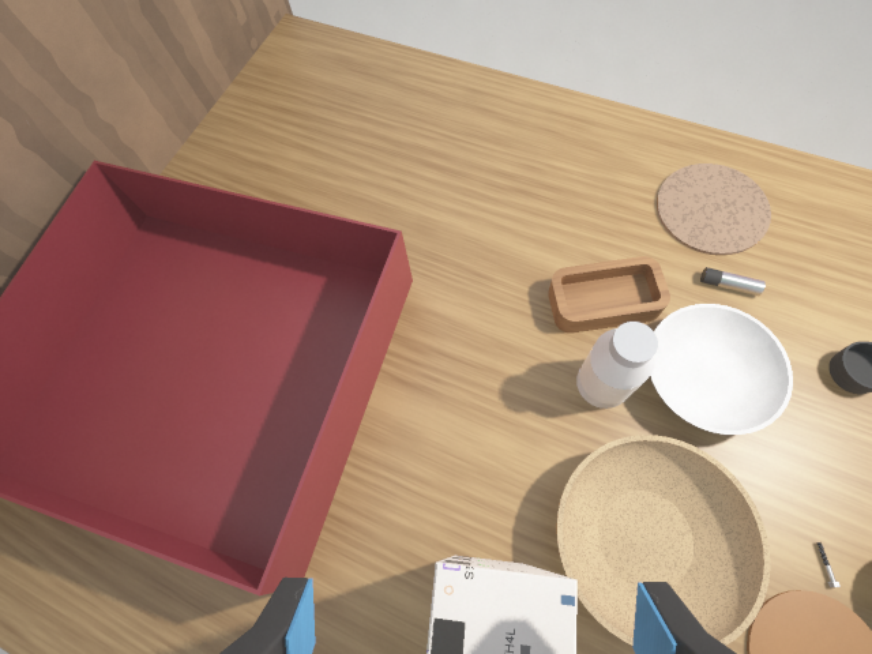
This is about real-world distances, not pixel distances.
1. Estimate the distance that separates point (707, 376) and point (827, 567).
6.2in
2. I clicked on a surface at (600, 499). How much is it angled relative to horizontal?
30 degrees
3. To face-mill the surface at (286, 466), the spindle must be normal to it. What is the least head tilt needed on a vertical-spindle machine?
0 degrees
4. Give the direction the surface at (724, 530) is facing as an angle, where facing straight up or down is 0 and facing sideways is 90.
39 degrees
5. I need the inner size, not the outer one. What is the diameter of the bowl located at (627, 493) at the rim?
5.3in
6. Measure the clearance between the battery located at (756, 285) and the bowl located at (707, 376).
1.5in
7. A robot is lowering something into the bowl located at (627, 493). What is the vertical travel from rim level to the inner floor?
1.4in
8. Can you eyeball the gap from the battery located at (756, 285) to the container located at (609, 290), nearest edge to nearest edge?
1.6in
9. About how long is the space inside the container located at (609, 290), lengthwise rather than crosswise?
3.2in
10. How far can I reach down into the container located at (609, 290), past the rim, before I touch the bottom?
0.7in
